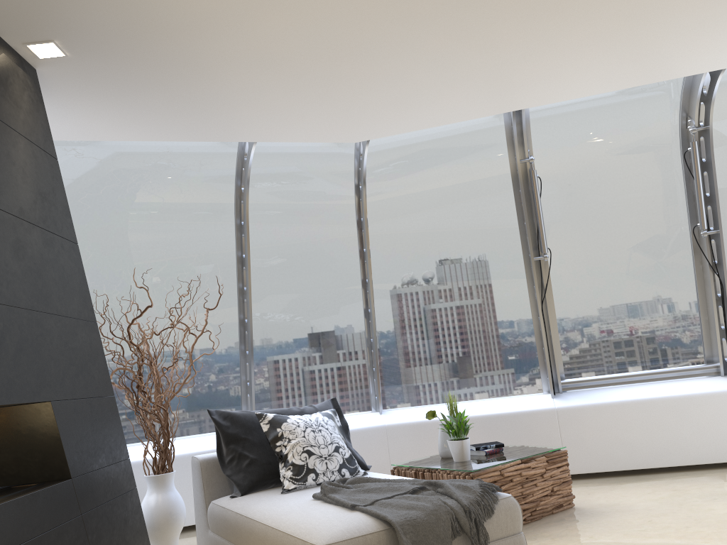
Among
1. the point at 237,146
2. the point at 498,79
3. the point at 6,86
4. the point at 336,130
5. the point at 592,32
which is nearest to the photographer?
the point at 6,86

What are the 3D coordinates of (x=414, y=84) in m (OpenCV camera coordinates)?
(0.33, -1.21, 4.05)

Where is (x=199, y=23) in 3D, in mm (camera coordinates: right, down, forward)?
(-809, -1229, 3101)

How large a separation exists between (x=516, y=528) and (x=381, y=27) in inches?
106

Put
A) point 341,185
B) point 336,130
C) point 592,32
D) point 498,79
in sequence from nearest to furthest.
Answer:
point 592,32 → point 498,79 → point 336,130 → point 341,185

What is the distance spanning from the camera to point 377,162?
19.4 feet

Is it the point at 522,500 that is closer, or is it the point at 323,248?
the point at 522,500

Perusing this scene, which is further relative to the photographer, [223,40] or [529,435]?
[529,435]

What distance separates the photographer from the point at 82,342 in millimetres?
3519

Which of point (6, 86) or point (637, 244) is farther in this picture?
point (637, 244)

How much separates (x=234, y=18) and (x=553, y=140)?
3444 millimetres

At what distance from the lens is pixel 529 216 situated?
5.81 metres

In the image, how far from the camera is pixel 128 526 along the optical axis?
12.6 ft

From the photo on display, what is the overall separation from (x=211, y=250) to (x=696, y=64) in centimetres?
408

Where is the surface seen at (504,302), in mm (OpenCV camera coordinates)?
(1348, 289, 6020)

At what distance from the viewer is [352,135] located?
479 centimetres

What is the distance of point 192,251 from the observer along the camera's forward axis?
18.5ft

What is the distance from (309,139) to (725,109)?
3541 millimetres

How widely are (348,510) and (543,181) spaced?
3761 mm

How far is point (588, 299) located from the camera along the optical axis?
5865mm

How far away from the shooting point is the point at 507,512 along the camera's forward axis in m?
3.18

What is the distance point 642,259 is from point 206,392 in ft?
13.7

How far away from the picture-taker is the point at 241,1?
9.75 feet
